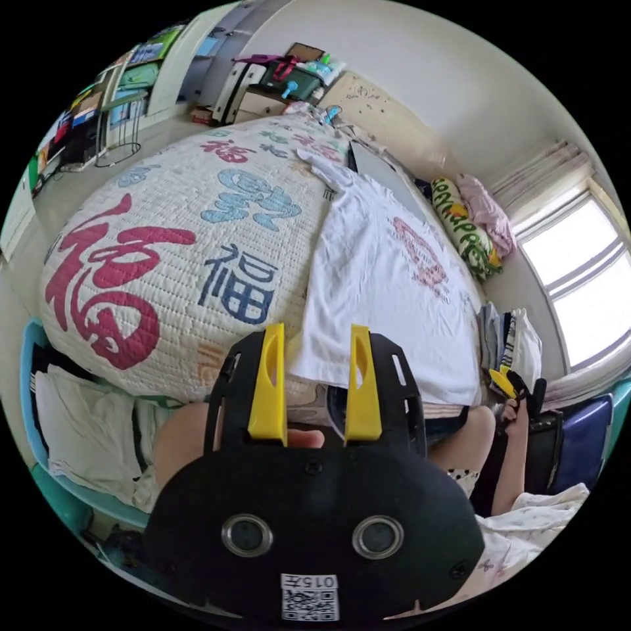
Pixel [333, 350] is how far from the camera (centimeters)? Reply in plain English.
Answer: Measured from the camera, pixel [333, 350] is 24.3 centimeters away.
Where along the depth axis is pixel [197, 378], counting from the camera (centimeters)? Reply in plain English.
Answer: Pixel [197, 378] sits 18.7 centimeters from the camera.
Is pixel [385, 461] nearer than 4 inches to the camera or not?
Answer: yes
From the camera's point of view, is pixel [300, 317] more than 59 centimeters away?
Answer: no
